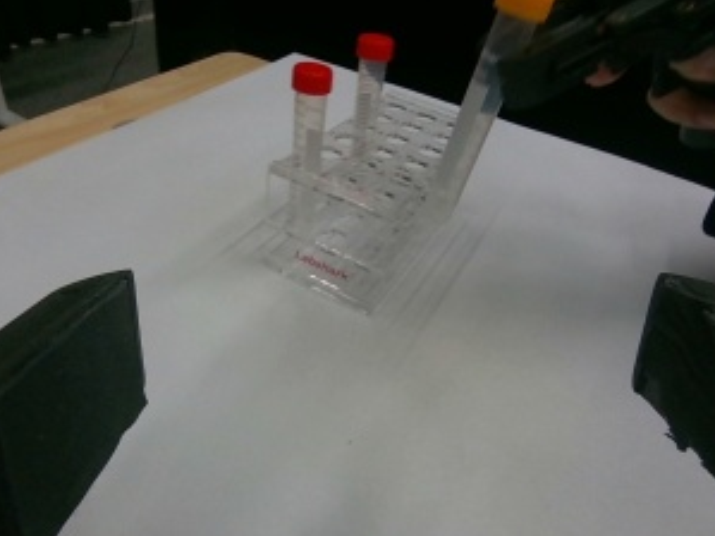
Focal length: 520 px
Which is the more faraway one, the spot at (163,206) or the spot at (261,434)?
The spot at (163,206)

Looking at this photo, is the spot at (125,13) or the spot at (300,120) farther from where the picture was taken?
The spot at (125,13)

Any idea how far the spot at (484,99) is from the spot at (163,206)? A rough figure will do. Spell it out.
Twenty-four centimetres

